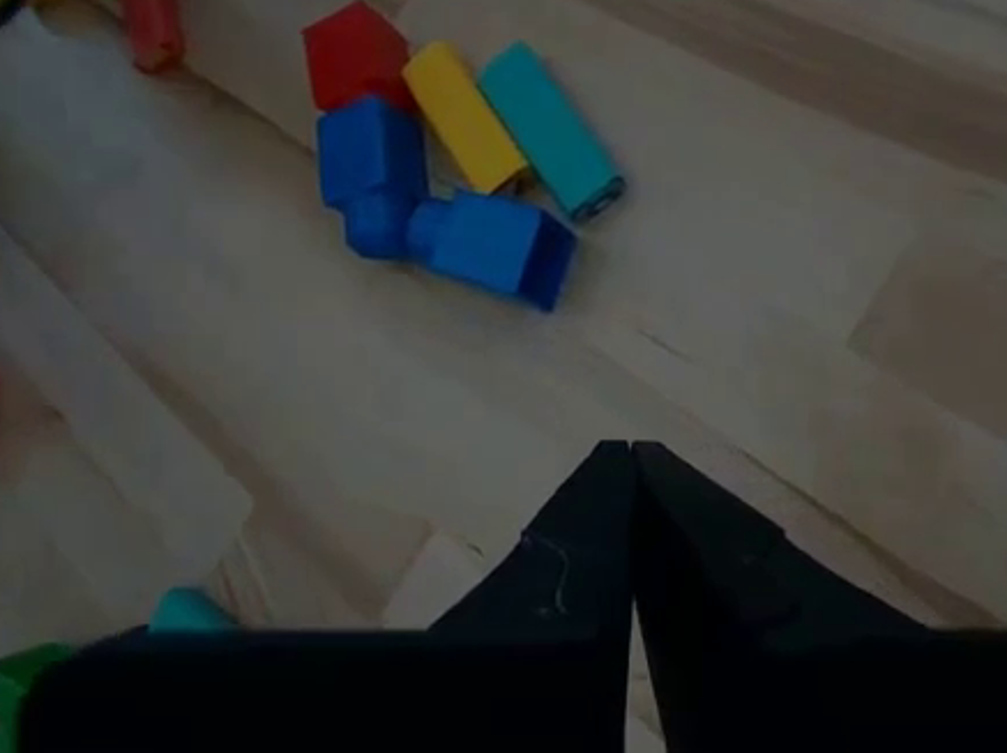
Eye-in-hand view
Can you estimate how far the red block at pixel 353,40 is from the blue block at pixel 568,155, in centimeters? approx. 10.6 centimeters
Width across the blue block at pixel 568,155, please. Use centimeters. approx. 2.5 centimeters
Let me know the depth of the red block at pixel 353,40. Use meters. approx. 0.303 meters
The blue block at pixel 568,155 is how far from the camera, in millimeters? approx. 275 millimeters
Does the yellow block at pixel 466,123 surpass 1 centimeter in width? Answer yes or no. yes
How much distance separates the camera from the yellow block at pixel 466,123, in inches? approx. 11.5 inches
